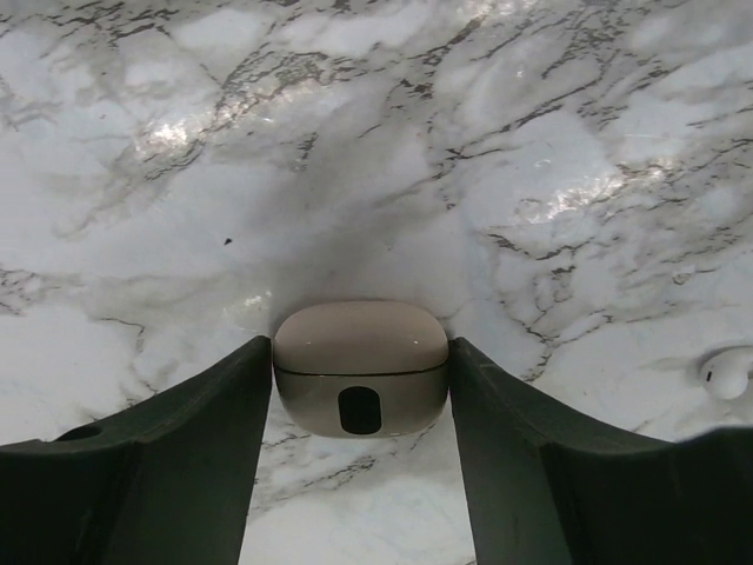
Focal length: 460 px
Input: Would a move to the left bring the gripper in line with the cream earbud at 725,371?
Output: No.
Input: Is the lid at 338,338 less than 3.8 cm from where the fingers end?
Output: Yes.
